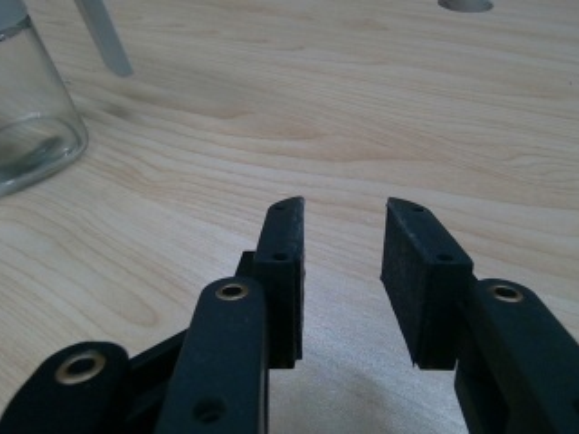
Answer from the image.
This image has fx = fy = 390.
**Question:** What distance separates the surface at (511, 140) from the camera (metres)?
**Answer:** 0.216

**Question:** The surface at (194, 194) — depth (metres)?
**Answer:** 0.200

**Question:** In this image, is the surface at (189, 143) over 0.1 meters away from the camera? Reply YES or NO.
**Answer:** YES

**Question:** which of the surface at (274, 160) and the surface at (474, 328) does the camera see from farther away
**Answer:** surface at (274, 160)

